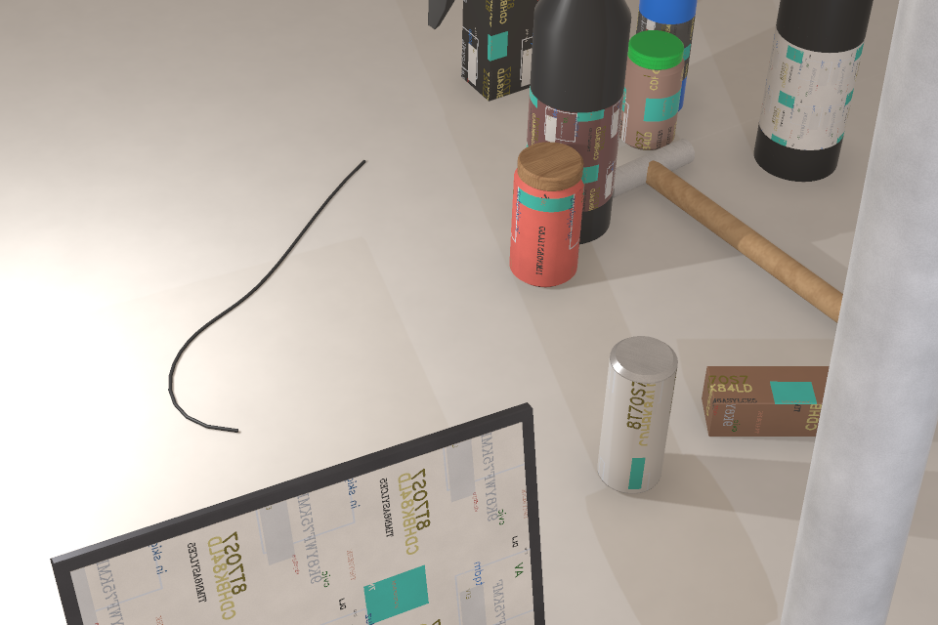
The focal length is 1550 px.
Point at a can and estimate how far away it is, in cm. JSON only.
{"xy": [636, 413], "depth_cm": 120.9}
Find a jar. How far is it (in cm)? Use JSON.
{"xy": [546, 214], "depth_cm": 140.5}
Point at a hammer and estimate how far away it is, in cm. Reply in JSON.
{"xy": [723, 223], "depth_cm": 151.5}
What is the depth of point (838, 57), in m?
1.510
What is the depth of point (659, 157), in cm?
159.0
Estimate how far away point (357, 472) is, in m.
1.011
